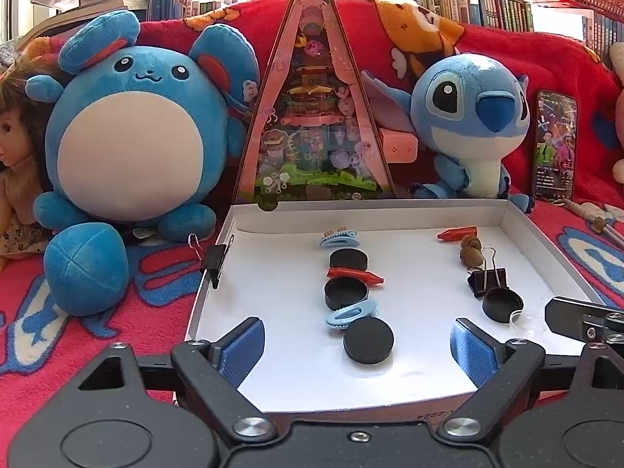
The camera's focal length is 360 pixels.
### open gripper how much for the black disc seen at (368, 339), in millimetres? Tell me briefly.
Something like 33 mm.

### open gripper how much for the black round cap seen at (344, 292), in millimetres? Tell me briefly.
Something like 34 mm.

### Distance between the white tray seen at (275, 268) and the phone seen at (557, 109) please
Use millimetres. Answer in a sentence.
It comes to 451 mm.

